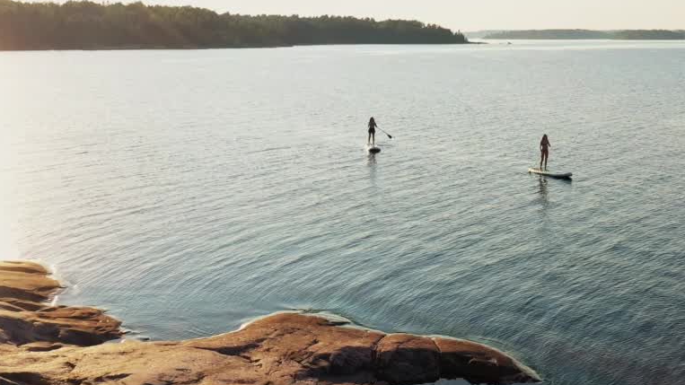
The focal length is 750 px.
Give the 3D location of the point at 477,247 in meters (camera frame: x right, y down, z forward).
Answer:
(7.61, 3.09, 41.84)

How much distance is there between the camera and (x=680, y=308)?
3161 cm

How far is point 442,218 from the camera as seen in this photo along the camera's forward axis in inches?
1894

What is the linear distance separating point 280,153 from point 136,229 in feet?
93.3

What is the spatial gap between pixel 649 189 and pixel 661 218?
860 centimetres

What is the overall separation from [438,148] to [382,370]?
51.9 metres

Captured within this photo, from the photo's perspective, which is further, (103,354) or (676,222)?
(676,222)

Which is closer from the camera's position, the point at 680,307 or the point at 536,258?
the point at 680,307

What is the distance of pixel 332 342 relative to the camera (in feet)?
92.2

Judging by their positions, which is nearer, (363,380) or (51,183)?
(363,380)

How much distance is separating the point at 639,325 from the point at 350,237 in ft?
61.6

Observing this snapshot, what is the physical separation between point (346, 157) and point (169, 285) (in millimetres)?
36392

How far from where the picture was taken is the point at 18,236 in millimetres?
46249

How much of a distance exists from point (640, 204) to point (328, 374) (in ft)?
105

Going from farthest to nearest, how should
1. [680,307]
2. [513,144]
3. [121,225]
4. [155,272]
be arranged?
[513,144] → [121,225] → [155,272] → [680,307]

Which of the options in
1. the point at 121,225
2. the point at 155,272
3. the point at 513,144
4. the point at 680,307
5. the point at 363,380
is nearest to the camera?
the point at 363,380

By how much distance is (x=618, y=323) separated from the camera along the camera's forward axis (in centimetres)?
3049

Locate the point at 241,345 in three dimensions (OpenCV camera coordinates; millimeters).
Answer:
(-3816, 5772, 28364)

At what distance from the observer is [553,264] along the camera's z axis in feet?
126

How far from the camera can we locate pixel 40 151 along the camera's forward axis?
255ft

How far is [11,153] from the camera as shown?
7651cm

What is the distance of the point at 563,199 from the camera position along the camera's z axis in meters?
52.4

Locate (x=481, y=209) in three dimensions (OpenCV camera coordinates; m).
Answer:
(9.42, 1.15, 50.26)
